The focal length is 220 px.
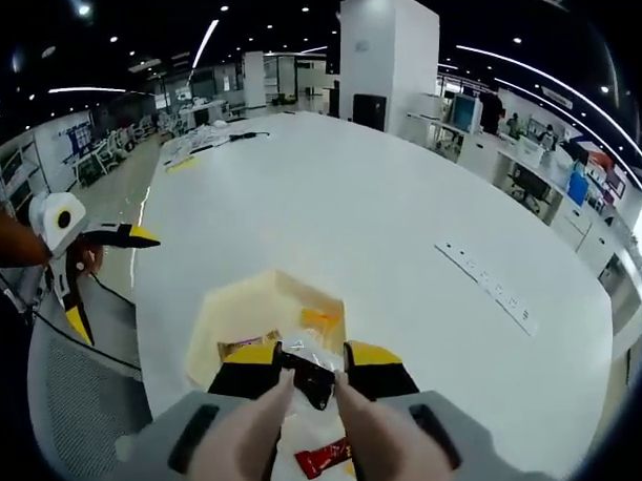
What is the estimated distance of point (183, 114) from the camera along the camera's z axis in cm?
369.6

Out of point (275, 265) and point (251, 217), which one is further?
point (251, 217)

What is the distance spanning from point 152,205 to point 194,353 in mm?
530

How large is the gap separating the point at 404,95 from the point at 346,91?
0.870 meters

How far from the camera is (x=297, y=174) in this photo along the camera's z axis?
63.4cm

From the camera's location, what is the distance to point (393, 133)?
2.529 meters

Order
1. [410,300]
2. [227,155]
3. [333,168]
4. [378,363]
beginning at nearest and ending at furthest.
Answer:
[378,363], [410,300], [333,168], [227,155]

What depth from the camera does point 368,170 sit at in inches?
26.59

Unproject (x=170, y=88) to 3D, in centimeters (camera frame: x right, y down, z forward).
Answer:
(-417.5, -432.5, 402.4)

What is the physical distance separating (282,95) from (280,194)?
6488 mm

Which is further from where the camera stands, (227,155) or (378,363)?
(227,155)

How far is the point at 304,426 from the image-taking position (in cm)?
18.3

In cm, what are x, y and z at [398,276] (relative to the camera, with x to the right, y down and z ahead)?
(13.1, 6.1, 35.4)

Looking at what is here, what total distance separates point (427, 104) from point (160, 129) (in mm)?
6455

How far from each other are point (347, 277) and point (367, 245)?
0.296 ft

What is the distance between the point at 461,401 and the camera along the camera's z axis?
188mm

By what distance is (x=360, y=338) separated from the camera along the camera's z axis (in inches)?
10.73

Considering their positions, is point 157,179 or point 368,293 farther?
point 157,179

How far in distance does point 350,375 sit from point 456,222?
0.534m

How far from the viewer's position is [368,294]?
0.327 meters

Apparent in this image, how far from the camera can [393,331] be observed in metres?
0.279

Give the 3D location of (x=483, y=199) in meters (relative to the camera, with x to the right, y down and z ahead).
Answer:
(0.554, -0.144, 0.595)

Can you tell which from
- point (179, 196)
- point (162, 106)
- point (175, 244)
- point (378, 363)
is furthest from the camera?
point (162, 106)
